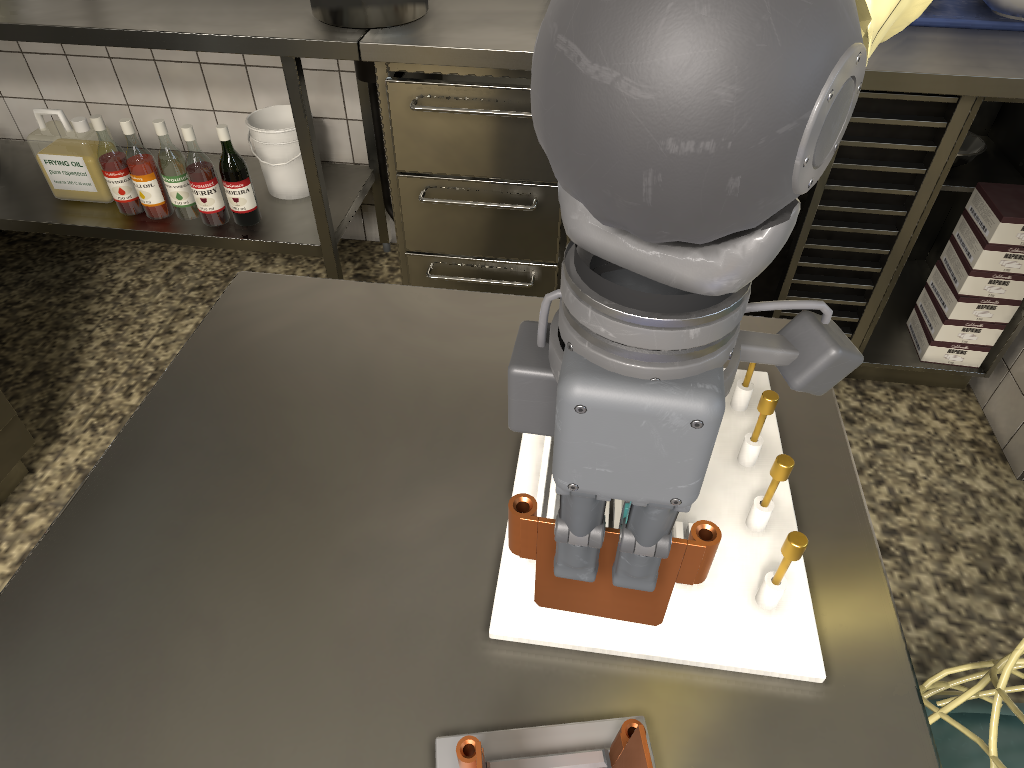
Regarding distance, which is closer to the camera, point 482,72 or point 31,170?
point 482,72

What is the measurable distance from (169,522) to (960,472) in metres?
1.857

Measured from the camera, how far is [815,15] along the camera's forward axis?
152 mm

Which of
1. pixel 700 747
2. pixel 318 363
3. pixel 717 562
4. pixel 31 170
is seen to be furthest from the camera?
pixel 31 170

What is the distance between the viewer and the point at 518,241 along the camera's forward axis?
5.794ft

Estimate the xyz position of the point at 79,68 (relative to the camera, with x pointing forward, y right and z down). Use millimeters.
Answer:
(2218, -1392, -1015)

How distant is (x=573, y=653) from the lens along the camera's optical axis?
50.4 centimetres

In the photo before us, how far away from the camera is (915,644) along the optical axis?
142.7 cm

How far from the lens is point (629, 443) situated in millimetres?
237

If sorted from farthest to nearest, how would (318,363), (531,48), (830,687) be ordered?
(531,48) → (318,363) → (830,687)

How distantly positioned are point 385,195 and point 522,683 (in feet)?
6.588

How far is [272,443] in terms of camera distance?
648 mm

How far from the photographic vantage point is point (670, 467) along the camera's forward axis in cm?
24.1

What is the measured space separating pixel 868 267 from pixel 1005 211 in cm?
30.5

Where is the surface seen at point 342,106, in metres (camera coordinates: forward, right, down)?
(2.185, -0.537, -0.880)

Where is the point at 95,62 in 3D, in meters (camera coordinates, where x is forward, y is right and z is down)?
(2.197, -1.327, -1.025)

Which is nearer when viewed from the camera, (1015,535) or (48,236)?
(1015,535)

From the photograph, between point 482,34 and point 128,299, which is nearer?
point 482,34

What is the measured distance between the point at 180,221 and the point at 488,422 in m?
1.709

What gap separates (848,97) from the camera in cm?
17.2

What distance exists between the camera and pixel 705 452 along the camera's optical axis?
235 millimetres

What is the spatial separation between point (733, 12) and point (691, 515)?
0.484 metres

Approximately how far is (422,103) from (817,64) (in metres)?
1.530
